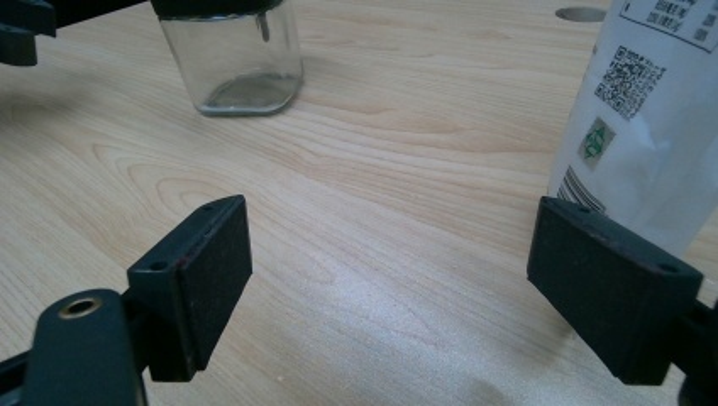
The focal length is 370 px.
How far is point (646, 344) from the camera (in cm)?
6.4
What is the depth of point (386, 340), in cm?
12.8
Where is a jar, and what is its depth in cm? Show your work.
Position in the image: (231, 38)
Opposite edges: (175, 57), (300, 57)
Apparent span = 300 - 175 = 125 px
True span: about 7.8 cm
Depth = focal length * true span / apparent span = 370 * 7.8 / 125 = 23.1 cm
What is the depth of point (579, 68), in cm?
27.2
